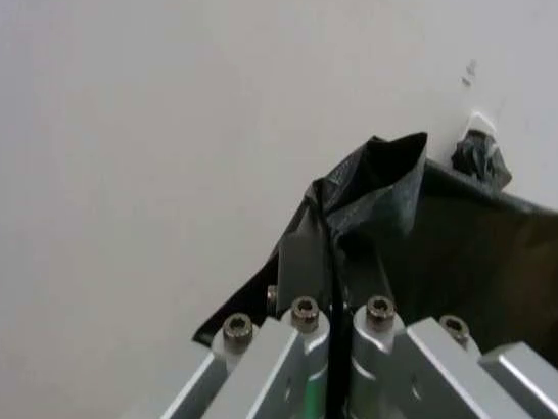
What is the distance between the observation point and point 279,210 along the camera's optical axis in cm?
45.5

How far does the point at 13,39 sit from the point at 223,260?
11.36 inches

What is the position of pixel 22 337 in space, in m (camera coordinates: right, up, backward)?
(-0.317, -0.120, -0.419)

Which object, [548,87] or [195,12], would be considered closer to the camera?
[195,12]

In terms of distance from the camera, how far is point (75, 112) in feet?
1.266

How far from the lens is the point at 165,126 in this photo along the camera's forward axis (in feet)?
1.334

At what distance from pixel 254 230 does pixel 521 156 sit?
435 millimetres

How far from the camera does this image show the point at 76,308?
0.425 metres

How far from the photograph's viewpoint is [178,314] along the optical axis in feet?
1.484

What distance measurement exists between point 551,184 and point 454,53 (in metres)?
0.263

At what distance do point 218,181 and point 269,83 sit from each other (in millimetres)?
113

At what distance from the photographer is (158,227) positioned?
0.427m

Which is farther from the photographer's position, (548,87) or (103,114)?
(548,87)

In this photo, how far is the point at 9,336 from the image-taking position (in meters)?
0.415

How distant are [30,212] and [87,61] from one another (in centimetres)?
14.7

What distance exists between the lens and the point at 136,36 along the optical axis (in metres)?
0.383

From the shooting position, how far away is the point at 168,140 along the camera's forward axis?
0.411m

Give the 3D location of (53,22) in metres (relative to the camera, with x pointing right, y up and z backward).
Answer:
(-0.239, 0.148, -0.366)

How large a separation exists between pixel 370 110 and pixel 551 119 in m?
0.317

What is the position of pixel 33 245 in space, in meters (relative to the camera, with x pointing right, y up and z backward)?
(-0.291, -0.032, -0.402)
